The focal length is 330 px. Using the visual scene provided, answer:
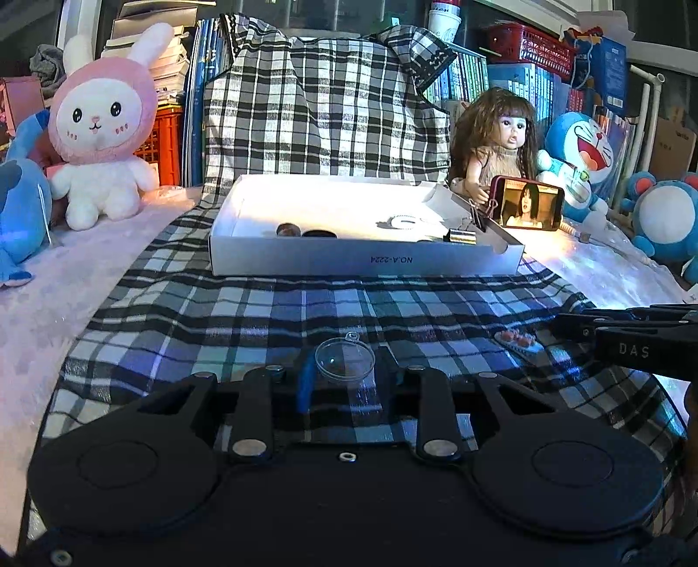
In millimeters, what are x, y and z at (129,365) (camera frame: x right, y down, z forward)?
(-124, 52, 151)

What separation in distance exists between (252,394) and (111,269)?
0.257 metres

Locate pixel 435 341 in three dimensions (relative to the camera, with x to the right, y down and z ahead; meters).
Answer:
(0.058, 0.044, 0.207)

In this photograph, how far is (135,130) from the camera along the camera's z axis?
328 millimetres

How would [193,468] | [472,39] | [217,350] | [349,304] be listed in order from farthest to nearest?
[472,39] > [349,304] > [217,350] > [193,468]

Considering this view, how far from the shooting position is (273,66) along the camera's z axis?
0.412 meters

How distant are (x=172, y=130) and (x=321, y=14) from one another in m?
0.508

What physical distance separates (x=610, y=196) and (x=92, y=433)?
964mm

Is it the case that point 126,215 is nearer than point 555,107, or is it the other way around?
point 126,215

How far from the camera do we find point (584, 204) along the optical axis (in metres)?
0.510

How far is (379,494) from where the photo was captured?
4.8cm

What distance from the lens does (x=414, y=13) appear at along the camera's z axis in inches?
25.09

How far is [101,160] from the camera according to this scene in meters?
0.319

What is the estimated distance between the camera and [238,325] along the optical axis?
0.673ft

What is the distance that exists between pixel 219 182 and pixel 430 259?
324mm

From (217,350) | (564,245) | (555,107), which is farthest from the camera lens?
(555,107)

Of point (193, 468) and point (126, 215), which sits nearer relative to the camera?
point (193, 468)

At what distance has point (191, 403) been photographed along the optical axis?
7.3 centimetres

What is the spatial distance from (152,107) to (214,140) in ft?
0.359

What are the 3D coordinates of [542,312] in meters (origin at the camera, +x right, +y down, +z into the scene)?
(0.175, 0.034, 0.254)

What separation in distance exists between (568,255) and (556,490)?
445mm

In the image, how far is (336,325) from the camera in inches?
8.46

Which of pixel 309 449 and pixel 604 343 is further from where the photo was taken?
pixel 604 343
